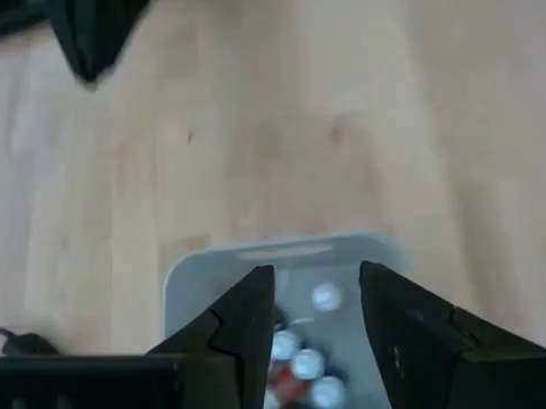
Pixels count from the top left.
What's the z-distance of the surface at (276, 198) from the camera, in cm? No need to be exact. Leave out the unit. -> 30
What's the z-distance of the surface at (125, 165) from the camera, in cm? No need to be exact. Leave out the unit. -> 35
What's the z-distance of the surface at (386, 181) from the camera, in cm? No need to be exact. Leave out the unit. -> 28
What's the z-distance of the surface at (482, 66) from the camera, in cm? No need to be exact. Leave out the unit. -> 28
What's the z-distance of the surface at (105, 184) from the camera, in cm? No need to be exact. Leave out the unit. -> 35
What's the z-distance of the surface at (138, 220) from the camera, in cm? No need to be exact. Leave out the unit. -> 33
